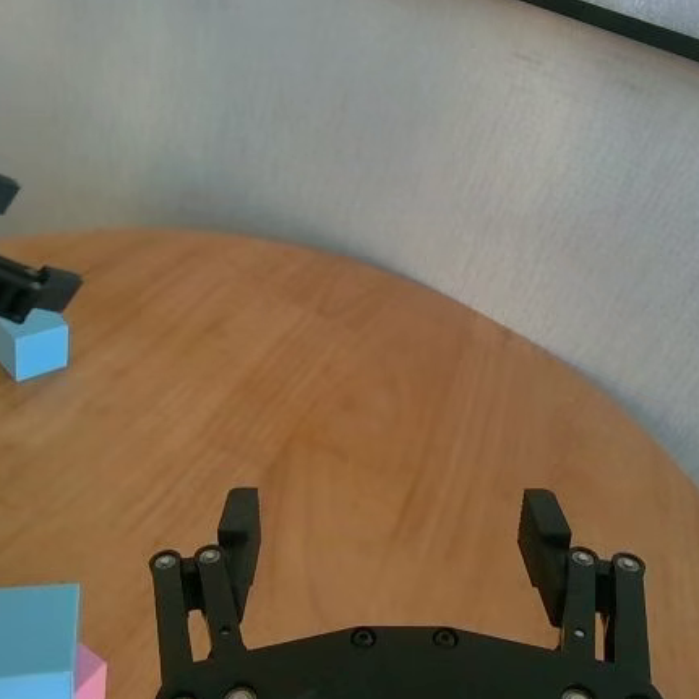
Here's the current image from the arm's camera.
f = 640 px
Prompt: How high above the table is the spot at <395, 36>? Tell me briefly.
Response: It's 18.6 cm up.

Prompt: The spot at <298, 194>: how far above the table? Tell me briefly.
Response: It's 2.0 cm up.

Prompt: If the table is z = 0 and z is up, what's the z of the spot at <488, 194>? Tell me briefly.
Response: It's 9.9 cm up.

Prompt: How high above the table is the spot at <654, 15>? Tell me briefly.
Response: Its height is 25.4 cm.

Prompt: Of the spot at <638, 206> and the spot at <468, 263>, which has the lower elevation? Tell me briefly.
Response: The spot at <468, 263> is lower.

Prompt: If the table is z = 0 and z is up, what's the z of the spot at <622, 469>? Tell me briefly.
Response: It's 0.0 cm up.

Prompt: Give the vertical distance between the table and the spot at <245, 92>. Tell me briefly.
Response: It's 9.0 cm up.

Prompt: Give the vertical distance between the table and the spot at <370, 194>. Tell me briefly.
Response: It's 5.3 cm up.

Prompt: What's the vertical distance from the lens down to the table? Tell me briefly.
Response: It's 25.6 cm up.

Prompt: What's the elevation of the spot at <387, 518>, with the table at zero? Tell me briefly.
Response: Its height is 0.0 cm.

